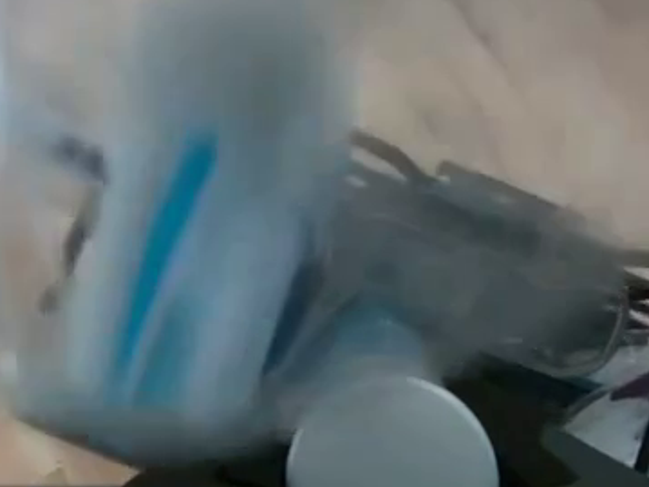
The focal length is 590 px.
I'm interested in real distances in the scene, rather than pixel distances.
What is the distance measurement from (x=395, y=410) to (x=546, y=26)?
191 millimetres

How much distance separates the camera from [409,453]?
6.5 centimetres

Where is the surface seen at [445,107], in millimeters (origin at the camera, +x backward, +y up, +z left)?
(-211, 48, -43)

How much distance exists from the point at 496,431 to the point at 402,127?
0.154m

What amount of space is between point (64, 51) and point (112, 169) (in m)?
0.049

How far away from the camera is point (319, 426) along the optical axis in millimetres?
65

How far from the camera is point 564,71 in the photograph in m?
0.212

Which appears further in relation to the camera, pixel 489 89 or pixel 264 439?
pixel 489 89

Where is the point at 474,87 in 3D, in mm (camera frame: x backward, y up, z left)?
(-212, 55, -53)

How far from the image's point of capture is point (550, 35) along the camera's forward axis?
214 mm

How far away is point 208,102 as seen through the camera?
0.693 feet

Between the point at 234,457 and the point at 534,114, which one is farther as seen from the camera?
the point at 534,114

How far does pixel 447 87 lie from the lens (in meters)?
0.212

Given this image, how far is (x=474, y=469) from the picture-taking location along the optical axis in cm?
6.5

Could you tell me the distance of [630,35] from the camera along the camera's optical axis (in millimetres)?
213

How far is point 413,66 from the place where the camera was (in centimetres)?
21.3

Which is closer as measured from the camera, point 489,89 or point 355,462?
point 355,462

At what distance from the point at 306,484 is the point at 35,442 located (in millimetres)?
172

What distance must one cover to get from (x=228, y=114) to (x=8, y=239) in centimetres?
9.1

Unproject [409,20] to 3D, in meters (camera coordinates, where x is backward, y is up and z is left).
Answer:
(-0.216, 0.080, -0.030)
